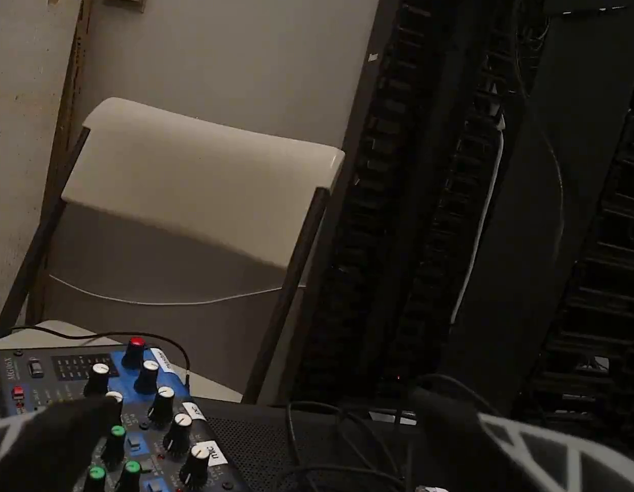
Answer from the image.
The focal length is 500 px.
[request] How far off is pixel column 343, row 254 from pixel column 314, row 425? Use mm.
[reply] About 746 millimetres.
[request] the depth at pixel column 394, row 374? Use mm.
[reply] About 1226 millimetres.
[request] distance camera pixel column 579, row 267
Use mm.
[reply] About 439 millimetres.
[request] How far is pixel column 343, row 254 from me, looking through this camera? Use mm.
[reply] About 1130 millimetres.
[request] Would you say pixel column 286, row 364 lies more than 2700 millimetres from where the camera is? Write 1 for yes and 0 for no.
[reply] 0
